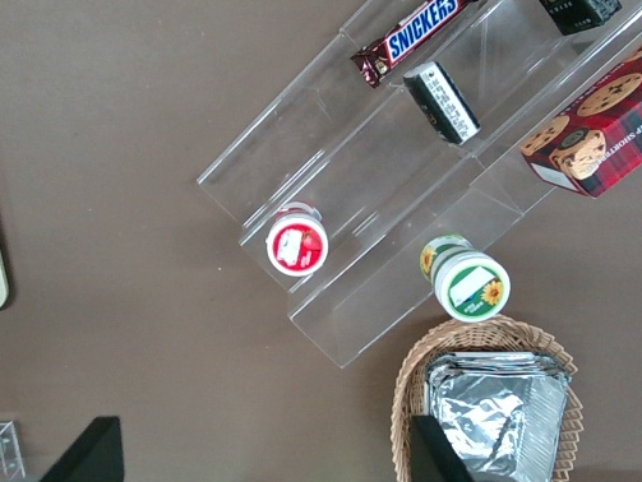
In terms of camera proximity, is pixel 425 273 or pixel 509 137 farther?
pixel 509 137

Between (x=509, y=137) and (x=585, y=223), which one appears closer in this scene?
(x=509, y=137)

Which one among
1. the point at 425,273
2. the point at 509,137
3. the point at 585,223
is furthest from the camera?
the point at 585,223

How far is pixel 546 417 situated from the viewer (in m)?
0.602

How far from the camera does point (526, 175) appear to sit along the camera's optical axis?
0.497 m

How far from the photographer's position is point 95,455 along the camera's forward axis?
12.0cm

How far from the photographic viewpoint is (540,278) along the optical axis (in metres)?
0.627

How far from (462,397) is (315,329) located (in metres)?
0.201

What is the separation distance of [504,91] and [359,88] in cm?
15.9

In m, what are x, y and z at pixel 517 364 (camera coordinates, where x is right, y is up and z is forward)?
(0.225, -0.141, 0.590)

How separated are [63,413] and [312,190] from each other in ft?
1.471

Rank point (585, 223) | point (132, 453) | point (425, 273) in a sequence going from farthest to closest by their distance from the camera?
point (132, 453), point (585, 223), point (425, 273)

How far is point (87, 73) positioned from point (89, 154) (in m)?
0.088

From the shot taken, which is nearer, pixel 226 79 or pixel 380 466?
pixel 226 79

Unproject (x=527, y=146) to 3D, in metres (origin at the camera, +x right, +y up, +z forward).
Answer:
(0.176, 0.081, 0.443)

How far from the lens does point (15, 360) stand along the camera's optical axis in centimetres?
64.1

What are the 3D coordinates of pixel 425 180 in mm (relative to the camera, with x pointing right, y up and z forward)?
(120, 70, 590)

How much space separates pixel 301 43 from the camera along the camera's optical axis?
1.796 feet

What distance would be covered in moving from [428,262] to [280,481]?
0.431m

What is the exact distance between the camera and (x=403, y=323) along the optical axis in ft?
2.118

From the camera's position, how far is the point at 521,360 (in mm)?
590

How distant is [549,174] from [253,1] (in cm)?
34.4

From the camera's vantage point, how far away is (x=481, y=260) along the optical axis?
1.216ft
